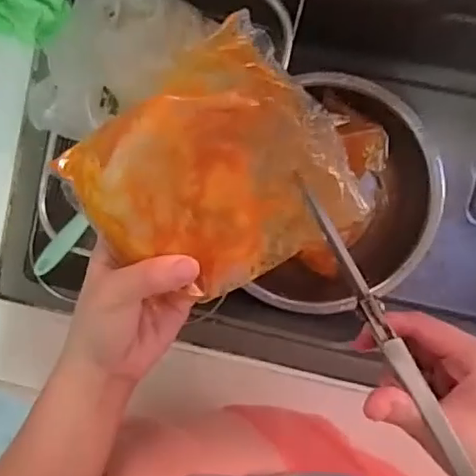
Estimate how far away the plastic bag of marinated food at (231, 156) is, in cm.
33.4
